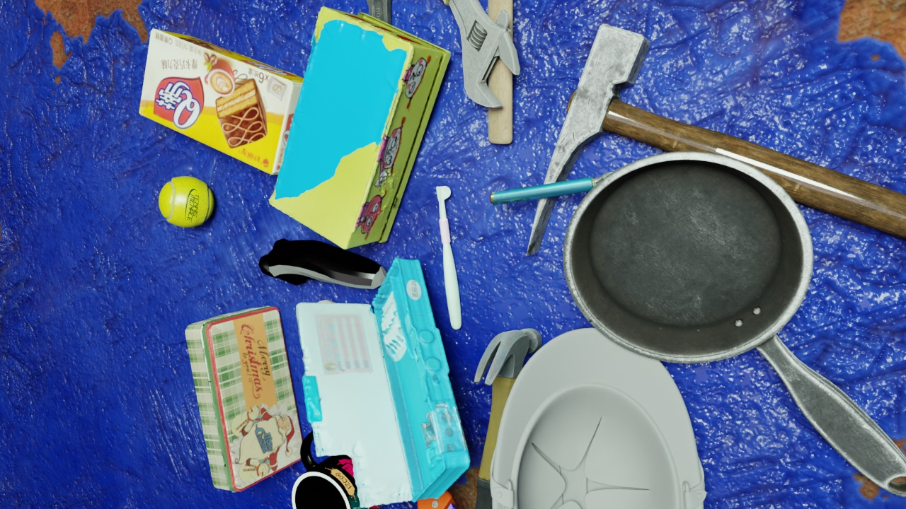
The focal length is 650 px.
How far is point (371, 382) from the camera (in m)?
0.580
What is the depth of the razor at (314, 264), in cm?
75.1
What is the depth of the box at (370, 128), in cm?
67.6
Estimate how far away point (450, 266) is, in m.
0.684
